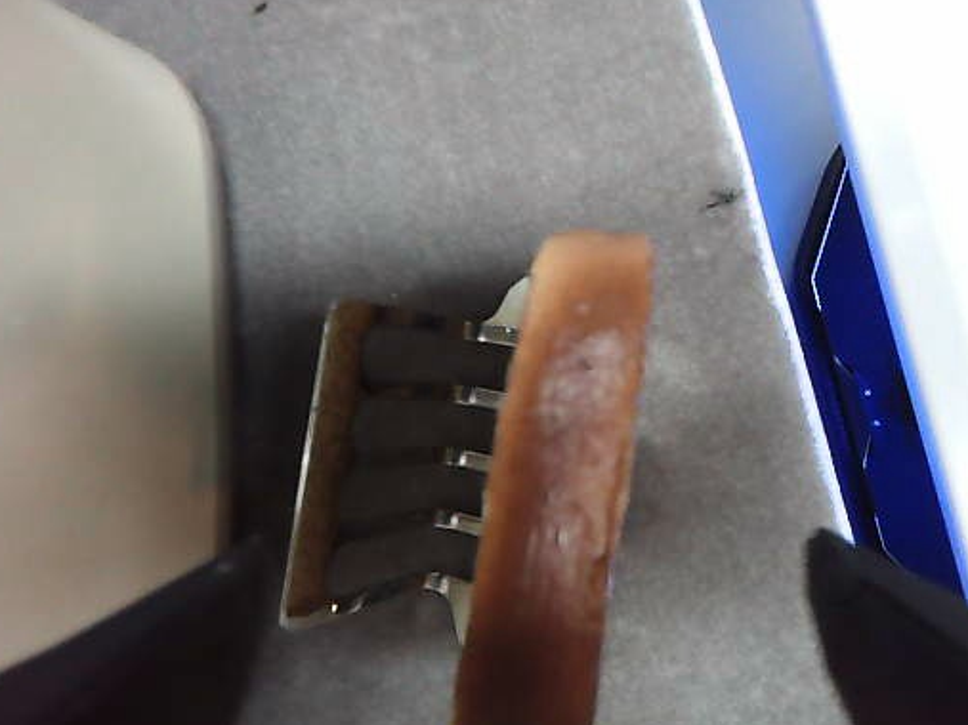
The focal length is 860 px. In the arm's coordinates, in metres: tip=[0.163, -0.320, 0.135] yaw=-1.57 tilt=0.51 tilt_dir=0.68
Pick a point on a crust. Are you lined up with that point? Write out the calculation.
Crust: at (552, 538)
Going straight down, the gripper lands at: (544, 594)
Gap right in the picture ≈ 0.007 m
Gap up in the picture ≈ 0.010 m
Picture right, in the arm's axes = (cos(yaw), sin(yaw)) = (cos(-1.57), sin(-1.57)) = (0.001, -1.000)
Picture up, in the arm's axes = (-sin(yaw), cos(yaw)) = (1.000, 0.001)
Move = gap right × picture right + gap up × picture up = 0.007 × (0.001, -1.000) + 0.010 × (1.000, 0.001) = (0.010, -0.007) m
New position = tip + move = (0.163, -0.320) + (0.010, -0.007) = (0.173, -0.327) m
Length of the move = √(0.010² + (-0.007)²) = 0.012 m
Lined up (within 0.02 m)? 0.012 < 0.02, so yes
